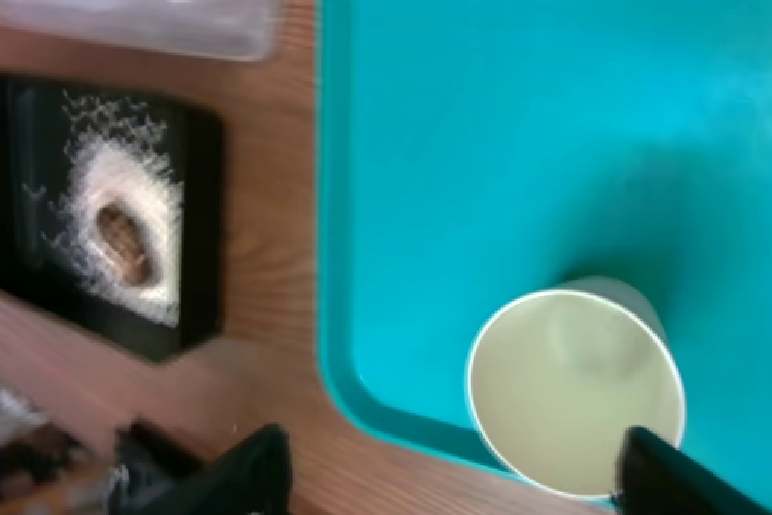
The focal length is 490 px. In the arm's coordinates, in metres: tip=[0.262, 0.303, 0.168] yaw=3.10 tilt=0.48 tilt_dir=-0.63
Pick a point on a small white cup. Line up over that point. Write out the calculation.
Small white cup: at (576, 392)
Spot straight below the gripper: (585, 294)
Offset right in the picture ≈ 0.001 m
Offset up in the picture ≈ -0.045 m
Picture right, in the arm's axes = (cos(yaw), sin(yaw)) = (cos(3.10), sin(3.10)) = (-0.999, 0.042)
Picture up, in the arm's axes = (-sin(yaw), cos(yaw)) = (-0.042, -0.999)
Move = offset right × picture right + offset up × picture up = 0.001 × (-0.999, 0.042) + (-0.045) × (-0.042, -0.999) = (0.001, 0.045) m
New position = tip + move = (0.262, 0.303) + (0.001, 0.045) = (0.263, 0.348) m
Distance to move = √(0.001² + 0.045²) = 0.045 m
Lined up already (within 0.02 m)? 0.045 ≥ 0.02, so no
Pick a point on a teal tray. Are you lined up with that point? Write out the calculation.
Teal tray: at (762, 183)
Spot straight below the gripper: (585, 294)
Offset right in the picture ≈ 0.071 m
Offset up in the picture ≈ 0.054 m
Picture right, in the arm's axes = (cos(yaw), sin(yaw)) = (cos(3.10), sin(3.10)) = (-0.999, 0.042)
Picture up, in the arm's axes = (-sin(yaw), cos(yaw)) = (-0.042, -0.999)
Move = offset right × picture right + offset up × picture up = 0.071 × (-0.999, 0.042) + 0.054 × (-0.042, -0.999) = (-0.073, -0.051) m
New position = tip + move = (0.262, 0.303) + (-0.073, -0.051) = (0.189, 0.252) m
Distance to move = √((-0.073)² + (-0.051)²) = 0.089 m
Lined up (within 0.02 m)? 0.089 ≥ 0.02, so no
